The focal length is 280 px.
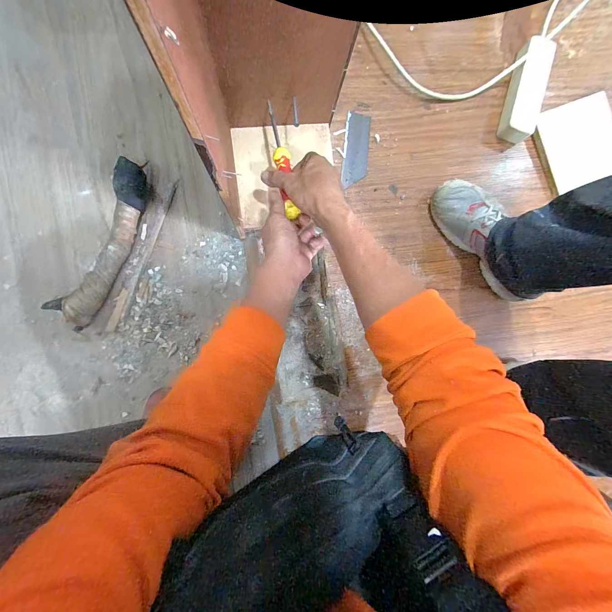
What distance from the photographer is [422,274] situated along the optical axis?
0.593 meters

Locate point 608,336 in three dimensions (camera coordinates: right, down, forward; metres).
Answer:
(0.699, 0.071, 0.653)

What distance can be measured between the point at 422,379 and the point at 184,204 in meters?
0.520

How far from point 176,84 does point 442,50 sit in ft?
2.396

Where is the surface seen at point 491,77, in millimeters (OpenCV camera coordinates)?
(394, -487, 602)

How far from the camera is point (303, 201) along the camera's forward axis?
0.381 meters

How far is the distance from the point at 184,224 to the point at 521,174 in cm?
71.6

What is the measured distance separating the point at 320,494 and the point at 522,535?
0.491 ft

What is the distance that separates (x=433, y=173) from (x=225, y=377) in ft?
1.942

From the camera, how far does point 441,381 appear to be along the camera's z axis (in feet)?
0.795

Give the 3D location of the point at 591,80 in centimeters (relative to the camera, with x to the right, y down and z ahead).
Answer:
(64.5, -50.9, 63.8)

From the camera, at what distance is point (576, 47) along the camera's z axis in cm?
62.8

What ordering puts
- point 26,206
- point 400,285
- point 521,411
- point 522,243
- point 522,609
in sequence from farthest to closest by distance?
point 26,206, point 522,243, point 400,285, point 521,411, point 522,609

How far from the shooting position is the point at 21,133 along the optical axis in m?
0.522

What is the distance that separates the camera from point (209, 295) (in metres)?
0.549

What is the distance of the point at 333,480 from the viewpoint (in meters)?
0.262

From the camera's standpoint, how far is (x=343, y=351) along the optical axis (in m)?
0.580

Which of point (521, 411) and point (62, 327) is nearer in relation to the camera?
point (521, 411)

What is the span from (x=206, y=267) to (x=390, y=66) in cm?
55.1

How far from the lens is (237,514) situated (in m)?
0.232

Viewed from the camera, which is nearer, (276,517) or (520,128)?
(276,517)

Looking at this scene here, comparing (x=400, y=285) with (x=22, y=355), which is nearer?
(x=400, y=285)

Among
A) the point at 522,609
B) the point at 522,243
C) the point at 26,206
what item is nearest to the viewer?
the point at 522,609
